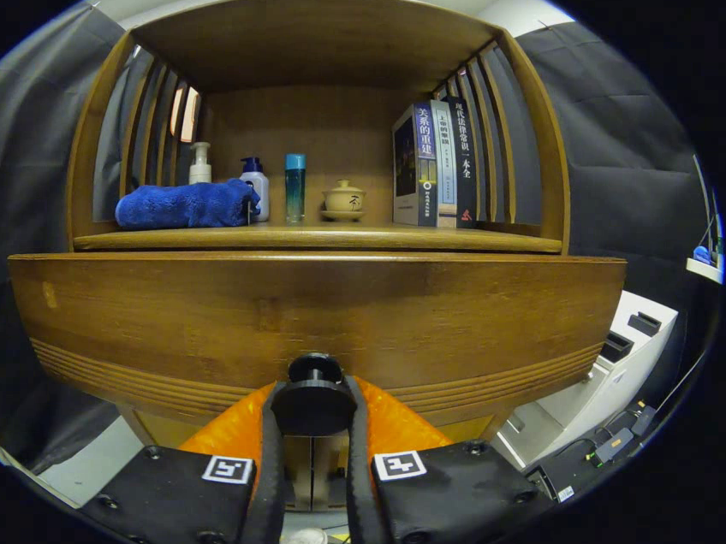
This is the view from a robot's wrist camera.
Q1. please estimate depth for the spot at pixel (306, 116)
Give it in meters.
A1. about 0.521 meters

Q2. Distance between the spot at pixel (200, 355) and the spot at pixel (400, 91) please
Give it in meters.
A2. about 0.709 meters

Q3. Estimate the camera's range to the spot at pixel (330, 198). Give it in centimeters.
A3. about 50.0 centimeters

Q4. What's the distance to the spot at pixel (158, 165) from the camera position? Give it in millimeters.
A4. about 348 millimeters

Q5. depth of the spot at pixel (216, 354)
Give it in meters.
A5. about 0.142 meters

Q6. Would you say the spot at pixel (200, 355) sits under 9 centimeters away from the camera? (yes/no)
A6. no

